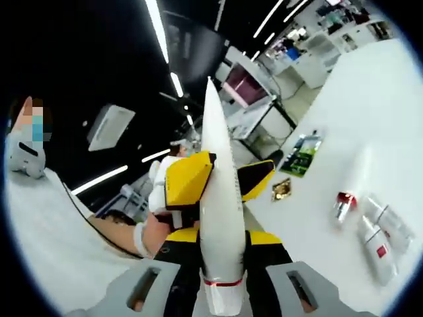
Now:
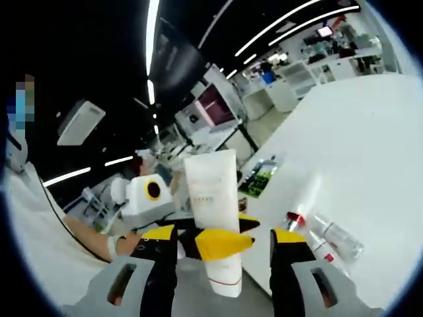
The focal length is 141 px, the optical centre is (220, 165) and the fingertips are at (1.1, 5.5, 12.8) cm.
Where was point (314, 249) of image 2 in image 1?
[367, 239]
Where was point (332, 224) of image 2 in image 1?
[387, 207]
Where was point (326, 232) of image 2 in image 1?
[380, 218]
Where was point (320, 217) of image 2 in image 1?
[374, 199]
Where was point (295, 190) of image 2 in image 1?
[343, 167]
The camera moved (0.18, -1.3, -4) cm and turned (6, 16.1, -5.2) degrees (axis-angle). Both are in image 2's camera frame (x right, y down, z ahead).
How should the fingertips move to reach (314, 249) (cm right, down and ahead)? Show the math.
In image 1: (367, 239)
Lens distortion: too large to triangulate
Depth by eye ≈ 15.6 cm
Right of the camera ≈ 15.1 cm
Down from the camera ≈ 13.4 cm
From the fingertips = (right, down, depth) - fingertips = (15.1, 13.4, 15.6) - (1.1, 5.5, 12.8) = (14.0, 7.9, 2.8) cm
If I closed now, would that point be between the fingertips? no
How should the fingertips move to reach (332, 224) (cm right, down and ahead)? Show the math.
In image 1: (387, 207)
Lens distortion: too large to triangulate
Depth by eye ≈ 16.2 cm
Right of the camera ≈ 18.8 cm
Down from the camera ≈ 9.8 cm
From the fingertips = (right, down, depth) - fingertips = (18.8, 9.8, 16.2) - (1.1, 5.5, 12.8) = (17.7, 4.3, 3.4) cm
If I closed now, would that point be between the fingertips? no
